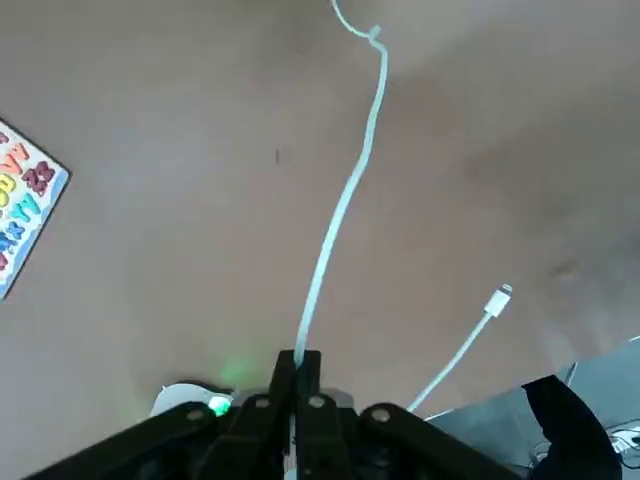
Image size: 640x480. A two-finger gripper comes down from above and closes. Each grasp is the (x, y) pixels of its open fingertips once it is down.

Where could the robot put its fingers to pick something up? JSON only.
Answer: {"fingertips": [[350, 129], [388, 131]]}

